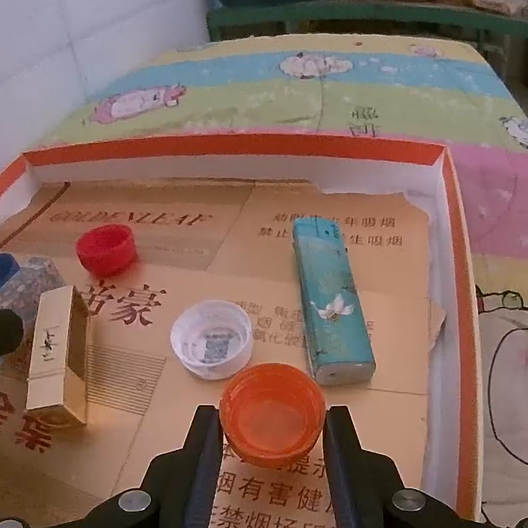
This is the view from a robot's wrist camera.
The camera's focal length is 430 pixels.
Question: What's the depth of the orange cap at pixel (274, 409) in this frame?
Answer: 12.4 cm

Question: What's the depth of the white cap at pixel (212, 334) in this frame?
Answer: 16.2 cm

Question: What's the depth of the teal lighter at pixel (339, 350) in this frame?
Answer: 14.9 cm

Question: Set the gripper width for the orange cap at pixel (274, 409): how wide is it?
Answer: 3.0 cm

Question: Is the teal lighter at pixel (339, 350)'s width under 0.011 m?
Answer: nope

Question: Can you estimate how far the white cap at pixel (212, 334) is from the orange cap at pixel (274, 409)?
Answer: 4.9 cm

